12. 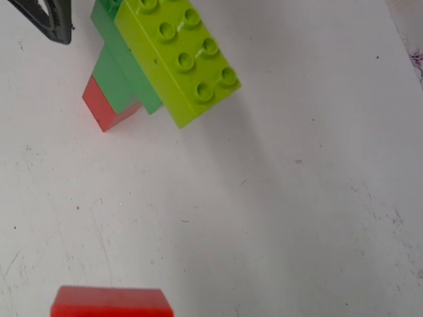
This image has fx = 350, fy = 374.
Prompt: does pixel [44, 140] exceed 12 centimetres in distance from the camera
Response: yes

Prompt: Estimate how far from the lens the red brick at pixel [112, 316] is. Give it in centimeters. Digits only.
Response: 8.1

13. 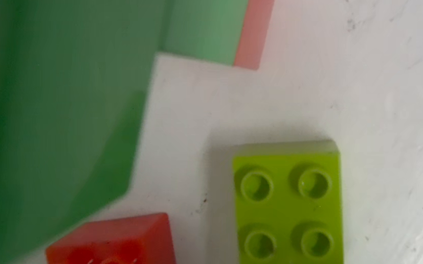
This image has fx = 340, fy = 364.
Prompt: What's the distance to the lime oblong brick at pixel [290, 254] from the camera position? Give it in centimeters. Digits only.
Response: 9.8

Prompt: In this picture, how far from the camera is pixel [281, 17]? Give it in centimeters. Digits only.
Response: 11.0

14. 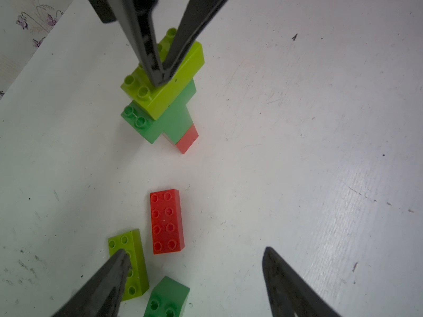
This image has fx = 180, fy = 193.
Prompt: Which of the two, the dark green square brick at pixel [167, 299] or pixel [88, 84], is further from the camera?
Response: pixel [88, 84]

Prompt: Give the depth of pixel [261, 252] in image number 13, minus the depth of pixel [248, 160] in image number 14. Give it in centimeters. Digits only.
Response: -12.7

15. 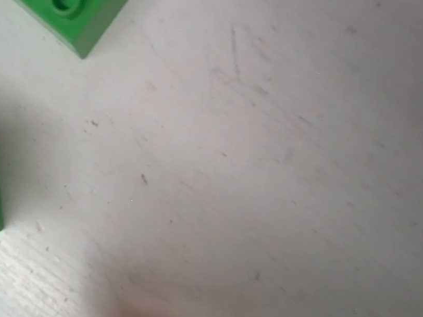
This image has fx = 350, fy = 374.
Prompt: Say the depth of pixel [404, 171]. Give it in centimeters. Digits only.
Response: 13.9

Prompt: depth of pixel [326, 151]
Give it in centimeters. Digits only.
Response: 13.4

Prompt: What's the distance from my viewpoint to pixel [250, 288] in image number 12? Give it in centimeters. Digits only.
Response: 30.3

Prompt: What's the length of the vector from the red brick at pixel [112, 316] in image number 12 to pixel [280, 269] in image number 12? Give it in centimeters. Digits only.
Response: 25.7

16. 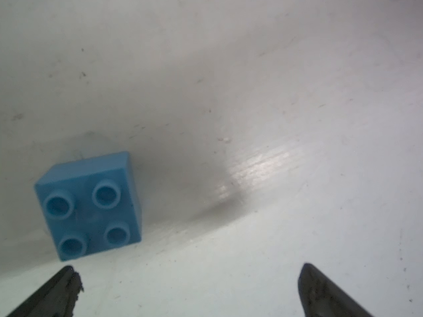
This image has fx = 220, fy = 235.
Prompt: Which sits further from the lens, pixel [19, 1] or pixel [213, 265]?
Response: pixel [213, 265]

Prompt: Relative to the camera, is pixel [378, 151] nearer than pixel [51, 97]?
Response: no

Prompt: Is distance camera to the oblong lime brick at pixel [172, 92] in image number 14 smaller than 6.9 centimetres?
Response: no

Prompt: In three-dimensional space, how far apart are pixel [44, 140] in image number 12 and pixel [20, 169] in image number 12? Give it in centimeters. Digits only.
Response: 2.8

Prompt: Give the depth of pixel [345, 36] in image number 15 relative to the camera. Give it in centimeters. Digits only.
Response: 13.5

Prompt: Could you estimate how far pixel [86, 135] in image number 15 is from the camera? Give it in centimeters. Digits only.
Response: 11.8

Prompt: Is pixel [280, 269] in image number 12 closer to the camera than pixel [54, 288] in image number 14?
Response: no

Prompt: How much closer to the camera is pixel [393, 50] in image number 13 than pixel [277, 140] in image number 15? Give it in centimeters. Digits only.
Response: 3.0

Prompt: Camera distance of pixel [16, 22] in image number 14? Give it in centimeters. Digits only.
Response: 29.1

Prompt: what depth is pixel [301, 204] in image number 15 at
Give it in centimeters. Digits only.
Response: 13.2

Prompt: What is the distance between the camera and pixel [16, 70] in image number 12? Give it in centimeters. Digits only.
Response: 23.9

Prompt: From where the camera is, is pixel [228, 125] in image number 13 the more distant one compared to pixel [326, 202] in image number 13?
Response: yes

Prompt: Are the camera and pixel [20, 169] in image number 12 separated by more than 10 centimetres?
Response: yes

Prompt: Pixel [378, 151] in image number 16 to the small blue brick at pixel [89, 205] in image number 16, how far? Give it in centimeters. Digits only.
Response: 14.8

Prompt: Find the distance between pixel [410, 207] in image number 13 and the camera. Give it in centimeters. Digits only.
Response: 10.5

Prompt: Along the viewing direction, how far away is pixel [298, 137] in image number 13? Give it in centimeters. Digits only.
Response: 11.4

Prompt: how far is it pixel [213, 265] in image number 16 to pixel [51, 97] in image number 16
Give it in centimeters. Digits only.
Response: 11.1

